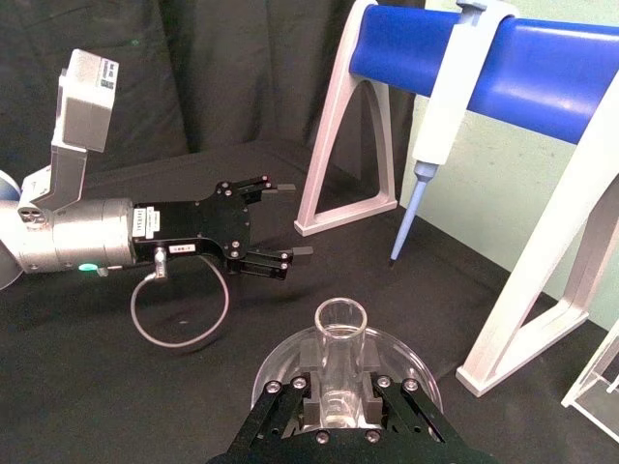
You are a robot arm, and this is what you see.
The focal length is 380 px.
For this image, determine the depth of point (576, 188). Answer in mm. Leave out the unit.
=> 240
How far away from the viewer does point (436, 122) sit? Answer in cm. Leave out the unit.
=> 29.9
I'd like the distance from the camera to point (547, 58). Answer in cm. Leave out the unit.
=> 25.7
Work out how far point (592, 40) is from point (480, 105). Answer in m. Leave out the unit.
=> 0.078
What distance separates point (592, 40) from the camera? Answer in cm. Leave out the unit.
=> 23.6
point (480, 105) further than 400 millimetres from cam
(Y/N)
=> N
